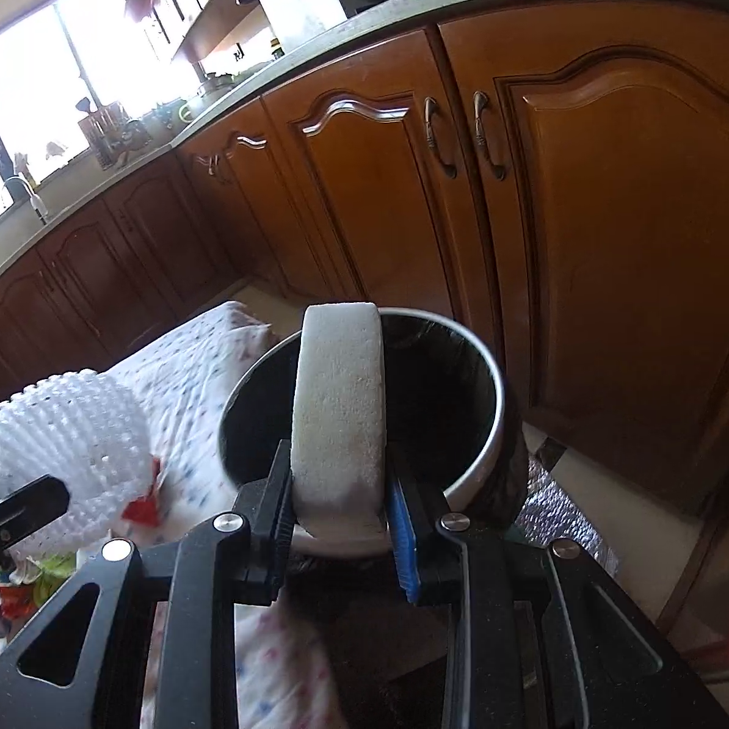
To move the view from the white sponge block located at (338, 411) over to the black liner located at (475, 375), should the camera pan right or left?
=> Right.
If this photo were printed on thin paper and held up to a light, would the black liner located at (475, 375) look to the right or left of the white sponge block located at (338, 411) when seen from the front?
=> Right.
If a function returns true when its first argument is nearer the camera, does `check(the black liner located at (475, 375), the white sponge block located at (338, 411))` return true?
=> No.
